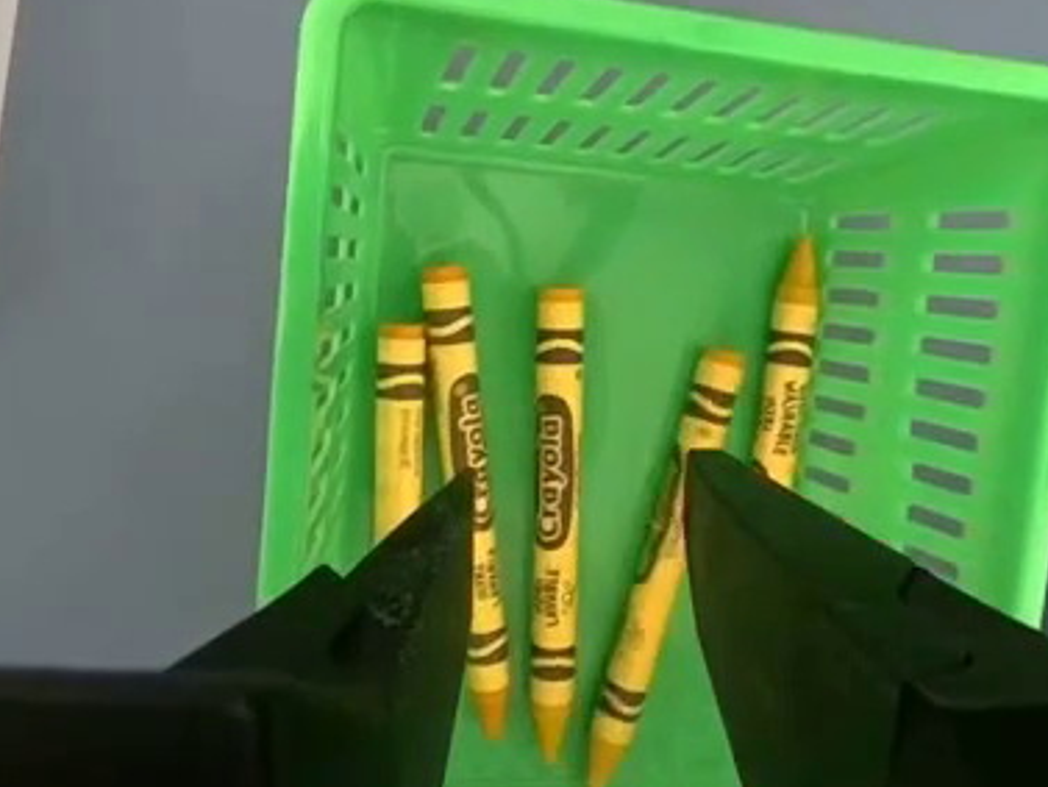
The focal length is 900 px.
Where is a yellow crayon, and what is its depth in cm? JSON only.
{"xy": [446, 276], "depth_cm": 16.5}
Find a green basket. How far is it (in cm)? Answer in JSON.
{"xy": [593, 143], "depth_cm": 16.0}
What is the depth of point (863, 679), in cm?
6.4
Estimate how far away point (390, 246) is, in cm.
16.8
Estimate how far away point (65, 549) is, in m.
0.17
